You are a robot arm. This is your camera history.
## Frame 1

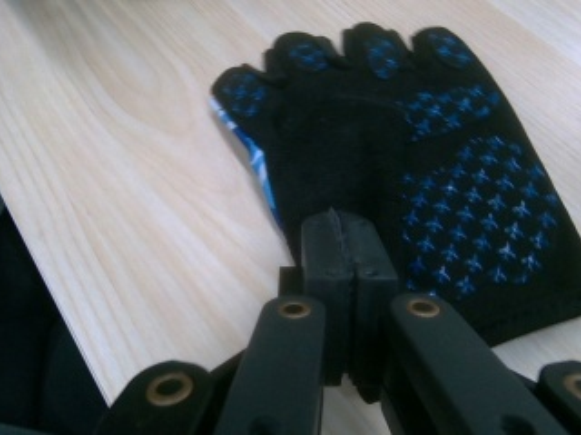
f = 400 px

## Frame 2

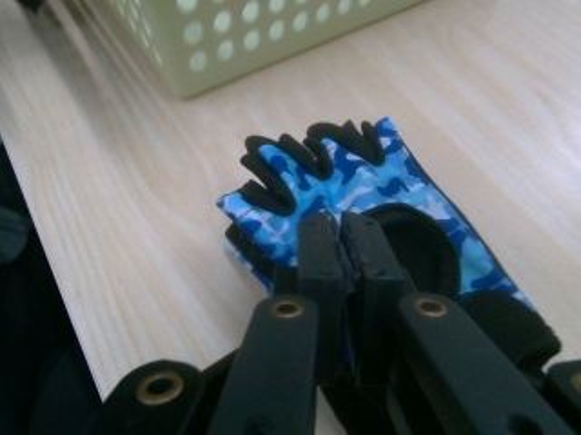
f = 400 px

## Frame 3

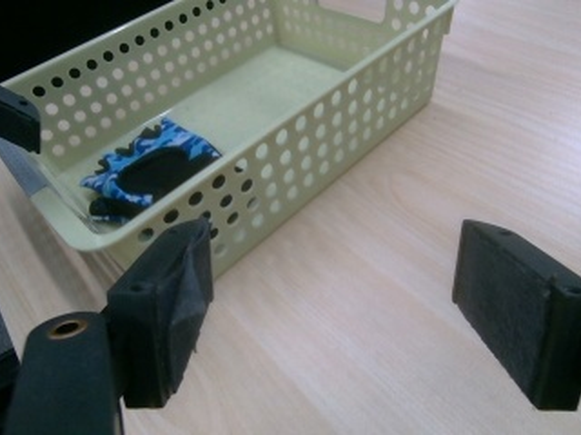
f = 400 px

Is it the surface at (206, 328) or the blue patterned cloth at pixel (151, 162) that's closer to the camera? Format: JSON {"result": "surface at (206, 328)"}
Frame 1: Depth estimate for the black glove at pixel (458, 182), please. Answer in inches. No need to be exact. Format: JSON {"result_in": 5}
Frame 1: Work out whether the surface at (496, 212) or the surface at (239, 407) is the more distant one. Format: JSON {"result": "surface at (496, 212)"}
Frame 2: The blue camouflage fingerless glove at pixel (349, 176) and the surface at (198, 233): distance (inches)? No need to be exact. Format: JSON {"result_in": 3}
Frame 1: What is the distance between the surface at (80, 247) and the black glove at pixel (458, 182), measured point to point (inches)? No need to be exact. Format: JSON {"result_in": 5}
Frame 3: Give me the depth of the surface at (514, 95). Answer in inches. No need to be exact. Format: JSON {"result_in": 13}
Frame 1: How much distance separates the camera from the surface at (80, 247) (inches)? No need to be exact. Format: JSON {"result_in": 5}
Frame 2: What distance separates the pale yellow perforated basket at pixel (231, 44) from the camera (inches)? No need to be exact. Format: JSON {"result_in": 8}
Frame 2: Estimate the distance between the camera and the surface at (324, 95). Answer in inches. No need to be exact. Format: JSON {"result_in": 8}
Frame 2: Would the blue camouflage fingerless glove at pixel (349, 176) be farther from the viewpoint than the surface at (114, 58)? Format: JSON {"result": false}
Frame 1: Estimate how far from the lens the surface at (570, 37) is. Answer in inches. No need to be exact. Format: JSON {"result_in": 6}
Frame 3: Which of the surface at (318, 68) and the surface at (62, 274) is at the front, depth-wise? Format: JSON {"result": "surface at (62, 274)"}
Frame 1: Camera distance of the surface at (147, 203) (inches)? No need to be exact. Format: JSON {"result_in": 5}
